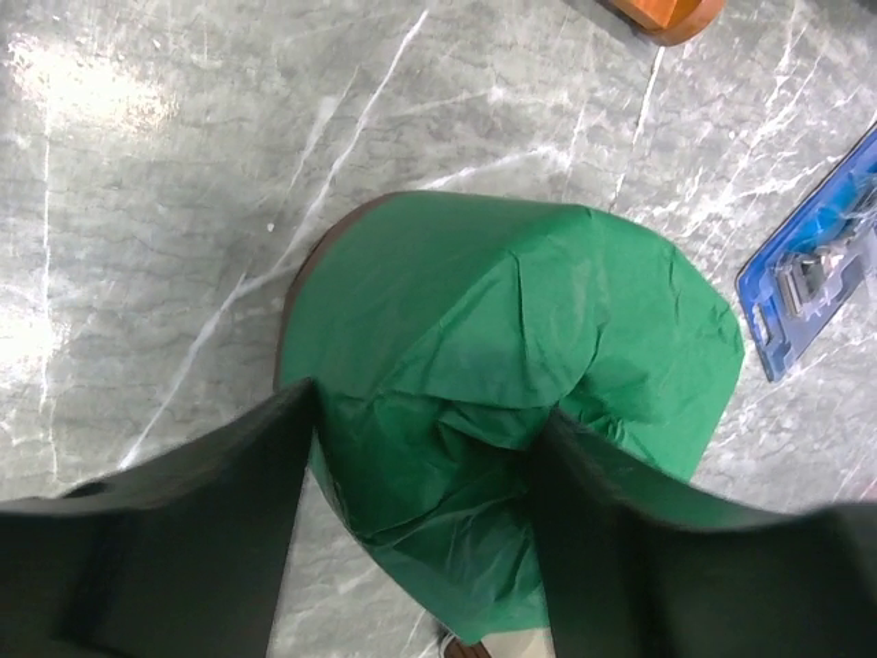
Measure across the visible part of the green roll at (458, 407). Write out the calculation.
True size ≈ 9.4 cm
Edges: (345, 524), (636, 225)
Apparent size = √((636 − 345)² + (524 − 225)²) = 417 px
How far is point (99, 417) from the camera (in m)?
0.182
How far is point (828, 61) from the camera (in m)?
0.314
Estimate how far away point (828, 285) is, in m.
0.348
